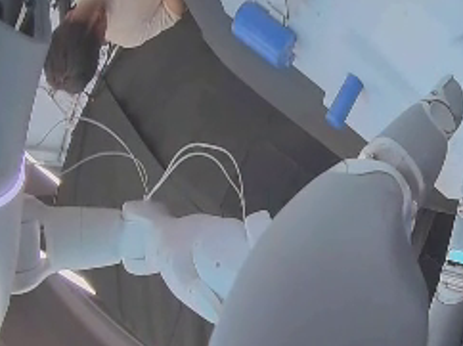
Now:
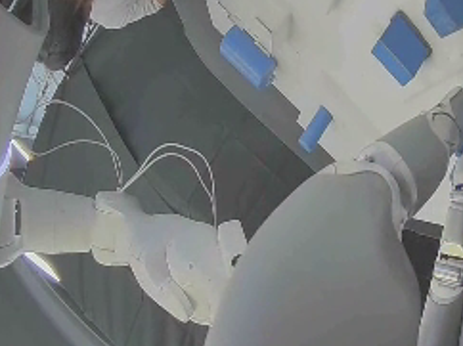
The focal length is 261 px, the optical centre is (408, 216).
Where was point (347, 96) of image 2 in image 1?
[380, 53]
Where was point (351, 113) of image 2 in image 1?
[385, 75]
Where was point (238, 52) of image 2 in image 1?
[251, 29]
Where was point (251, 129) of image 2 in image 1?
[279, 127]
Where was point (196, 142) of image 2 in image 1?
[224, 146]
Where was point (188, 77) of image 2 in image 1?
[212, 83]
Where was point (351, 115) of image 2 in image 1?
[385, 77]
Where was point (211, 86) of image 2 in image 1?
[235, 90]
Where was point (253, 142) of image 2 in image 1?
[281, 140]
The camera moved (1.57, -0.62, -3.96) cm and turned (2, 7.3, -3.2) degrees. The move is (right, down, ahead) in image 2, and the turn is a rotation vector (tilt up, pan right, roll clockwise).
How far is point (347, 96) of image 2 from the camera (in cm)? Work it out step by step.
In image 1: (380, 53)
Lens distortion: too large to triangulate
Depth: about 20.7 cm
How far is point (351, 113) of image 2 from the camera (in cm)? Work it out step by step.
In image 1: (385, 75)
Lens distortion: too large to triangulate
Depth: about 22.7 cm
